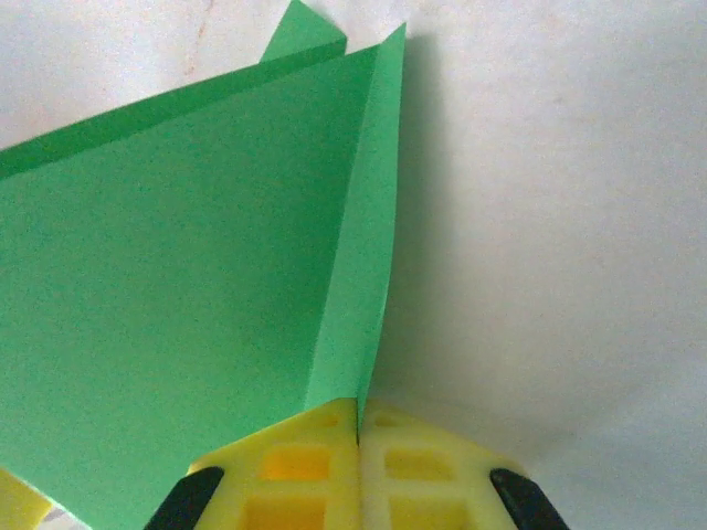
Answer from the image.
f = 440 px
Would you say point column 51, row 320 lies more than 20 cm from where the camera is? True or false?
False.

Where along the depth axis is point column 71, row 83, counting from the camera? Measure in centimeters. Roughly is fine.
13 cm.

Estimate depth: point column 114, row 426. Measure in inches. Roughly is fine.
3 in.

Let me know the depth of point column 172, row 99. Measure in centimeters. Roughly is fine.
6 cm.

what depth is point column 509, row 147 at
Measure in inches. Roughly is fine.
3 in.

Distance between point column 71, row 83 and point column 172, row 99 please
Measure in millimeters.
95 mm.

